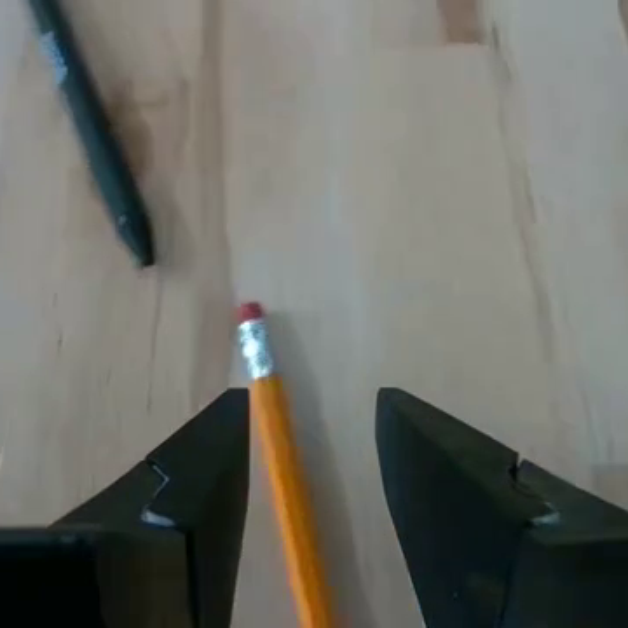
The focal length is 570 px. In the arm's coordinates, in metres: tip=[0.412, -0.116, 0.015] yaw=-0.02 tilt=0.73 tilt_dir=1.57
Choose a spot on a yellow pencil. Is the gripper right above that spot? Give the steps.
Yellow pencil: at (273, 419)
Where the gripper would land: (314, 446)
Offset right in the picture ≈ -0.011 m
Offset up in the picture ≈ 0.005 m
Picture right, in the arm's axes = (cos(yaw), sin(yaw)) = (cos(-0.02), sin(-0.02)) = (1.000, -0.020)
Picture up, in the arm's axes = (-sin(yaw), cos(yaw)) = (0.020, 1.000)
Move = offset right · picture right + offset up · picture up = -0.011 · (1.000, -0.020) + 0.005 · (0.020, 1.000) = (-0.011, 0.005) m
Goal = tip + move = (0.412, -0.116) + (-0.011, 0.005) = (0.401, -0.111) m
Length of the move = √((-0.011)² + 0.005²) = 0.012 m
Lined up (within 0.02 m)? 0.012 < 0.02, so yes
